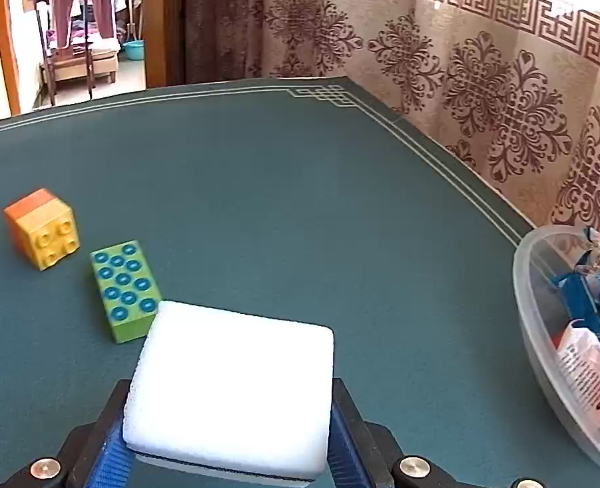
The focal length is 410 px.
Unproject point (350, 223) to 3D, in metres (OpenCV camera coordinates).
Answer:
(0.037, -0.015, 0.299)

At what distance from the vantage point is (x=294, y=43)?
838 mm

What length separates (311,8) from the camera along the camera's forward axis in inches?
31.43

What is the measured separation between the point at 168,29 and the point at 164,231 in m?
0.572

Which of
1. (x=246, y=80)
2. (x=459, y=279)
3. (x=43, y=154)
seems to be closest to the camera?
(x=459, y=279)

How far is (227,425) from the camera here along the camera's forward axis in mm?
91

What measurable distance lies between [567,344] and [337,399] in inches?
5.86

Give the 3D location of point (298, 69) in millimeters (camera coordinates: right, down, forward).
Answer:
(6, -394, 874)

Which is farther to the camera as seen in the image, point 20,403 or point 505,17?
point 505,17

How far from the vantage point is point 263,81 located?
51.8 cm

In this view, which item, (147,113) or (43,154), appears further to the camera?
(147,113)

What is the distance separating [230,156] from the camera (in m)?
0.352

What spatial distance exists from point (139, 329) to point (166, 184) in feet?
0.481

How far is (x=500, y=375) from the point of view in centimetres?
21.2

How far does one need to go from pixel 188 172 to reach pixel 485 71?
1.331ft

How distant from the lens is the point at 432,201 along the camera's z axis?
341 millimetres

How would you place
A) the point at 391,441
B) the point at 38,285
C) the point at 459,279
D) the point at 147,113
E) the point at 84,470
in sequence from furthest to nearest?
the point at 147,113, the point at 459,279, the point at 38,285, the point at 391,441, the point at 84,470

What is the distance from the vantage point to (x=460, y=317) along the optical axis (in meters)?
0.242

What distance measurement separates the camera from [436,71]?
0.447 meters

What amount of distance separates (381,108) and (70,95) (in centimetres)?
303.3

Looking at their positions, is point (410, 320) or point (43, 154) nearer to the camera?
point (410, 320)

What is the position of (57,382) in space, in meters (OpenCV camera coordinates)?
(-0.116, 0.066, 0.166)

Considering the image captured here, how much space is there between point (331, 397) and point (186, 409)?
0.039 meters
